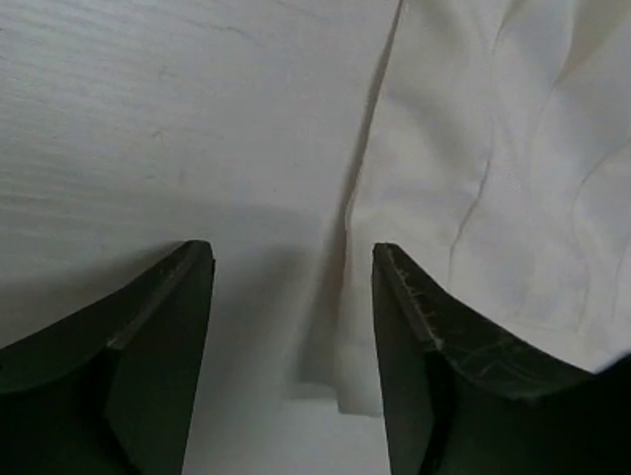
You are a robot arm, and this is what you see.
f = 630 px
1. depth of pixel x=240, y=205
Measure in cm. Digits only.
15.3
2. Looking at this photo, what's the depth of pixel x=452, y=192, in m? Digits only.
0.183
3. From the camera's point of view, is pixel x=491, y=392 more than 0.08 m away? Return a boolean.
false
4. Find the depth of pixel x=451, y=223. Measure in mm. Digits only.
187
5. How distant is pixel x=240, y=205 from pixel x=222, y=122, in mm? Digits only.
21
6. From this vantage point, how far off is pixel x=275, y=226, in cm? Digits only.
16.0
